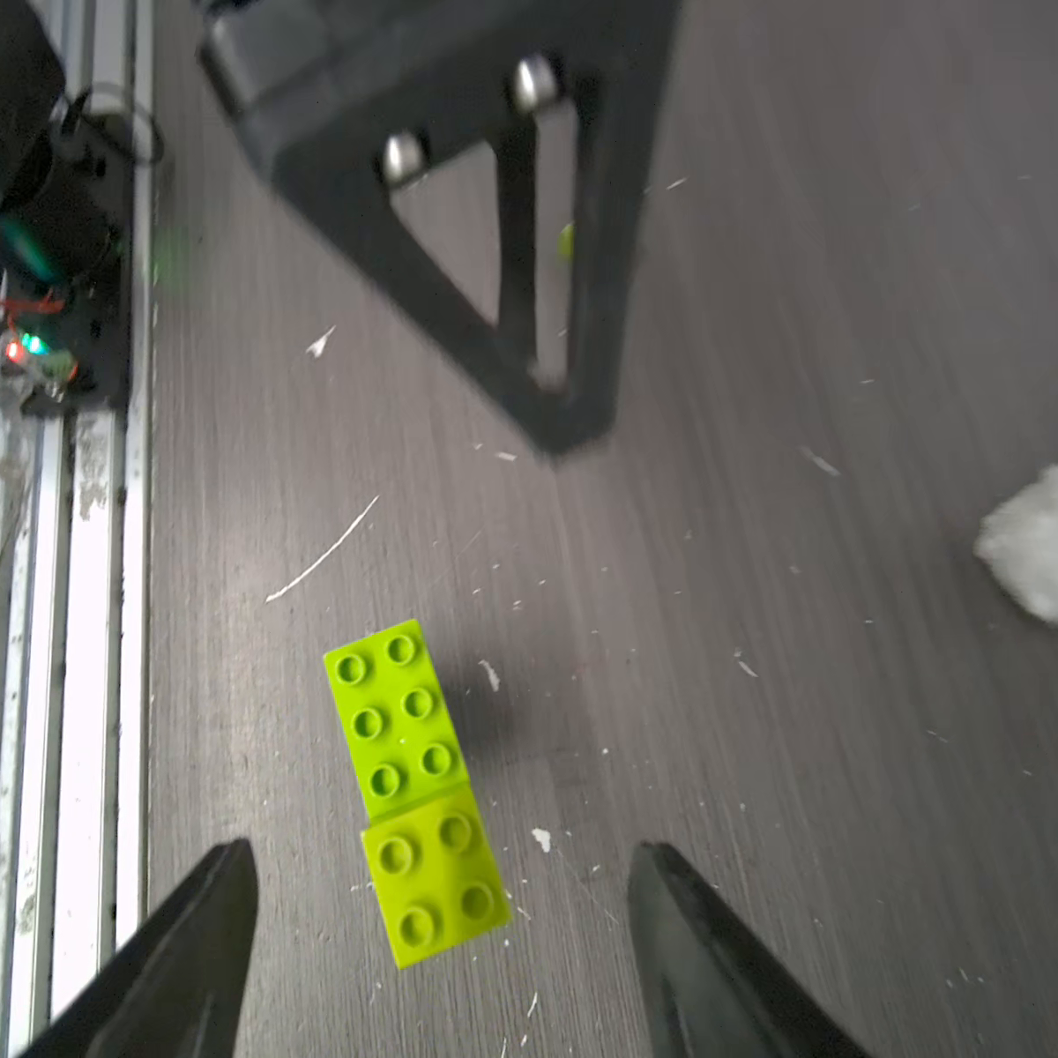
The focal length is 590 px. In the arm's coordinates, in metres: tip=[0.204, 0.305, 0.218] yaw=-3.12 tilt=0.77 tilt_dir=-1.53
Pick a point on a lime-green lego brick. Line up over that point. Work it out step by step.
Lime-green lego brick: at (428, 846)
Going straight down, the gripper lands at: (464, 821)
Gap right in the picture ≈ -0.009 m
Gap up in the picture ≈ -0.006 m
Picture right, in the arm's axes = (cos(yaw), sin(yaw)) = (cos(-3.12), sin(-3.12)) = (-1.000, -0.022)
Picture up, in the arm's axes = (-sin(yaw), cos(yaw)) = (0.022, -1.000)
Move = gap right × picture right + gap up × picture up = -0.009 × (-1.000, -0.022) + (-0.006) × (0.022, -1.000) = (0.009, 0.006) m
New position = tip + move = (0.204, 0.305) + (0.009, 0.006) = (0.213, 0.311) m
Distance to move = √(0.009² + 0.006²) = 0.011 m
Lined up before the move (within 0.02 m)? 0.011 < 0.02, so yes
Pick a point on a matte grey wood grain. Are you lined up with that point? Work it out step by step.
Matte grey wood grain: at (999, 817)
Going straight down, the gripper lands at: (464, 821)
Gap right in the picture ≈ 0.253 m
Gap up in the picture ≈ -0.011 m
Picture right, in the arm's axes = (cos(yaw), sin(yaw)) = (cos(-3.12), sin(-3.12)) = (-1.000, -0.022)
Picture up, in the arm's axes = (-sin(yaw), cos(yaw)) = (0.022, -1.000)
Move = gap right × picture right + gap up × picture up = 0.253 × (-1.000, -0.022) + (-0.011) × (0.022, -1.000) = (-0.253, 0.005) m
New position = tip + move = (0.204, 0.305) + (-0.253, 0.005) = (-0.049, 0.310) m
Distance to move = √((-0.253)² + 0.005²) = 0.253 m
Lined up (within 0.02 m)? 0.253 ≥ 0.02, so no
